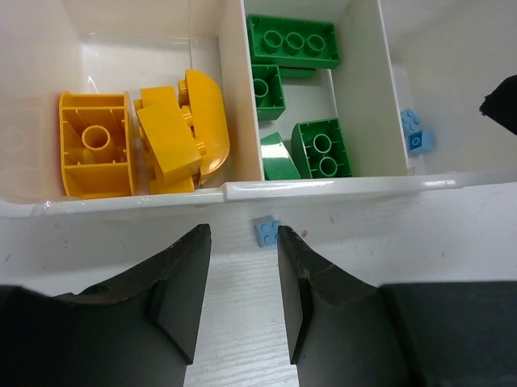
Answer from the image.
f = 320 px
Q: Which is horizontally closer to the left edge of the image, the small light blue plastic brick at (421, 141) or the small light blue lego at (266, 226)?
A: the small light blue lego
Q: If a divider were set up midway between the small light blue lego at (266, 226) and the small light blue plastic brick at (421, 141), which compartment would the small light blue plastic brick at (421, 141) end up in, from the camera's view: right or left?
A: right
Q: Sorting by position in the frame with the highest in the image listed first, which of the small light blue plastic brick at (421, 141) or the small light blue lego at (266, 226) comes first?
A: the small light blue plastic brick
